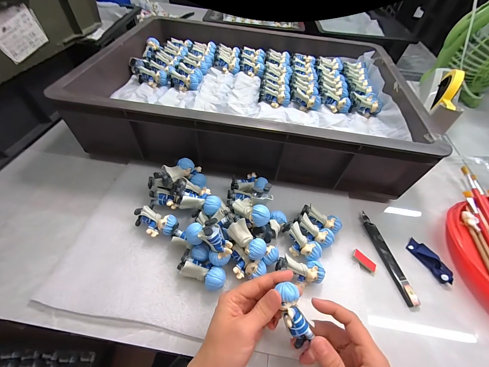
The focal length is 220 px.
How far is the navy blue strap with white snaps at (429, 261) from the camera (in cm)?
32.3
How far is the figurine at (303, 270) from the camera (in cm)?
28.7
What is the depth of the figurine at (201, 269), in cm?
28.0
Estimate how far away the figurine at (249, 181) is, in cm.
37.2
